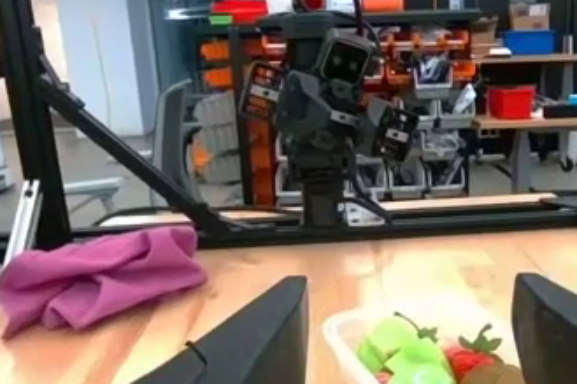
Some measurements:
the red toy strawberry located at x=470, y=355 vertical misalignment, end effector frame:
Down: 19.1 centimeters.
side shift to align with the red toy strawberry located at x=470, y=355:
Right: 7.3 centimeters.
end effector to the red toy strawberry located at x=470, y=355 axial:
24.8 centimeters.
